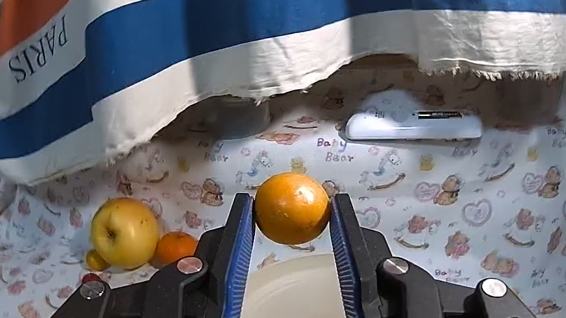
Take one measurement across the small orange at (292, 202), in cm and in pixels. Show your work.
Real size ≈ 2.7 cm
Edges: (292, 172), (292, 245)
Size in the image = 245 − 172 = 73 px
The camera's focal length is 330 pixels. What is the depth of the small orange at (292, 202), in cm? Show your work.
Depth = focal length × real size ÷ size in the image = 330 × 2.7 ÷ 73 = 12.2 cm
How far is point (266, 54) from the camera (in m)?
0.258
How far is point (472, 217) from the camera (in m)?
0.320
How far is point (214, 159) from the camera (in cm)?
35.1
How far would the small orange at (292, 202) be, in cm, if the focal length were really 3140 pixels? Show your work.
Depth = focal length × real size ÷ size in the image = 3140 × 2.7 ÷ 73 = 116.1 cm
